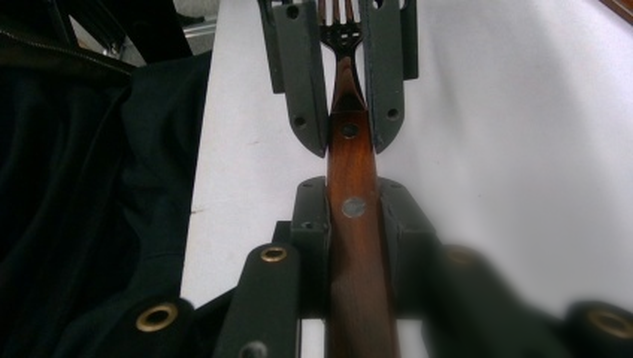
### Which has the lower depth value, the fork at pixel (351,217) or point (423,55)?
The fork at pixel (351,217).

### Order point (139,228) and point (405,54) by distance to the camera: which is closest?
Point (405,54).

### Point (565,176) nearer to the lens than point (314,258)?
No.

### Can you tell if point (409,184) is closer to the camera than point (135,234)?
Yes.

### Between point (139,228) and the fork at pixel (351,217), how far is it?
Approx. 20.0 cm.

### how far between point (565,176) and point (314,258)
Approx. 12.0 cm.

